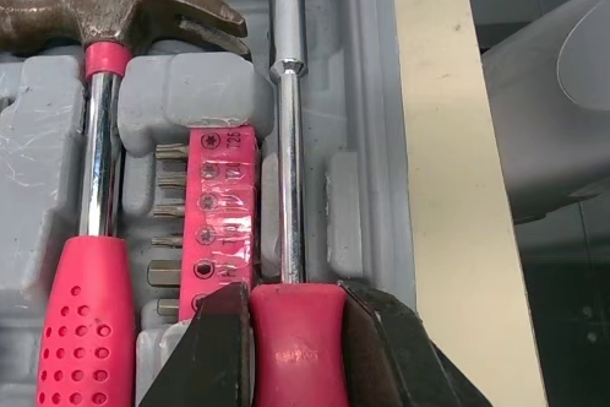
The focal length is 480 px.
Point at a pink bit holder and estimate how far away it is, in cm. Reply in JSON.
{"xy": [219, 207], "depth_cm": 10.9}
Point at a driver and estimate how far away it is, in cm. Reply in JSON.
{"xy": [287, 140], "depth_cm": 11.3}
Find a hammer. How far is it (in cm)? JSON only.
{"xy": [92, 325], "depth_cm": 10.3}
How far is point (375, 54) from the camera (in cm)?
11.7
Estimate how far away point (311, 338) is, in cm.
8.4
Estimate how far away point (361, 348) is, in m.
0.079
